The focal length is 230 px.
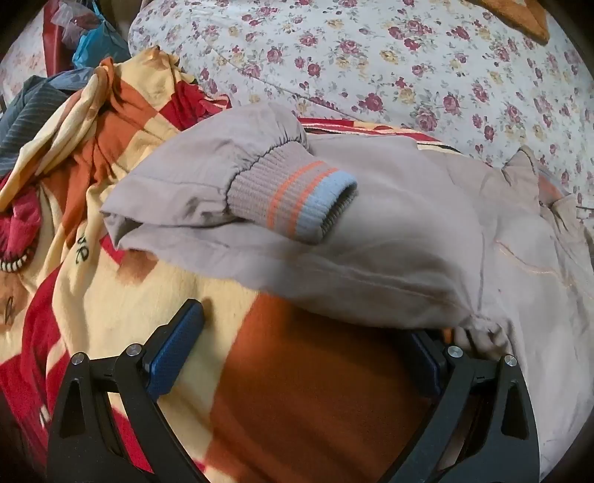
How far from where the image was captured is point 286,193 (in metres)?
0.106

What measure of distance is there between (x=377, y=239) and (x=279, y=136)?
0.081 m

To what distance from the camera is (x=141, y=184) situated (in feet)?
0.395

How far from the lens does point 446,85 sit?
20.0cm

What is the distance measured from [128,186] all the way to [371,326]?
0.170 meters

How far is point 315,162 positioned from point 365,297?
78 mm

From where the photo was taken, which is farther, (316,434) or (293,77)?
(293,77)

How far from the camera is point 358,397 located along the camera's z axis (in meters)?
0.081

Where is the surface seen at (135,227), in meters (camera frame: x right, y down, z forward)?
(-0.113, -0.011, 0.135)

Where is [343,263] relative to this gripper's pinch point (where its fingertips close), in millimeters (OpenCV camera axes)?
(24, -25, -23)

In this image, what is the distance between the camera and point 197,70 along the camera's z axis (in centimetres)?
29.4

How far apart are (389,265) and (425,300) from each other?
0.024 meters

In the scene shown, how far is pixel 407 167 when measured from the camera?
14.2 centimetres

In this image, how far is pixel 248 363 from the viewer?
9.4 cm

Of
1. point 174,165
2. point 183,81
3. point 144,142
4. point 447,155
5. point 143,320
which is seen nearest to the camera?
point 143,320

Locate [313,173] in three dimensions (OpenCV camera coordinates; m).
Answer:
(0.010, -0.036, 0.114)

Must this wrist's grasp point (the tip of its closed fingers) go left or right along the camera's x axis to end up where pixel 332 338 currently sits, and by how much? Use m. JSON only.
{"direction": "right", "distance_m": 0.018}

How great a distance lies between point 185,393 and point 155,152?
5.99 inches

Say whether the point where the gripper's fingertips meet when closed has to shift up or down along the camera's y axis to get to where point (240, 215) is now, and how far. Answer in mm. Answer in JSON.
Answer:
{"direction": "up", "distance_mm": 49}

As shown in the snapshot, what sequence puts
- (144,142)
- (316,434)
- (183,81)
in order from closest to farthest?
(316,434) < (144,142) < (183,81)

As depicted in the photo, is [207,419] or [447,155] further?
[447,155]

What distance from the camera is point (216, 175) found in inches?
4.17

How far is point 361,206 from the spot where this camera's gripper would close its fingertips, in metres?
0.070

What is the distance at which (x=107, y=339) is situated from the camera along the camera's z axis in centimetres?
8.7

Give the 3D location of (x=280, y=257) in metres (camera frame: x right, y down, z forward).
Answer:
(-0.006, 0.007, 0.111)

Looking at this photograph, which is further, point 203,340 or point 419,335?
point 203,340
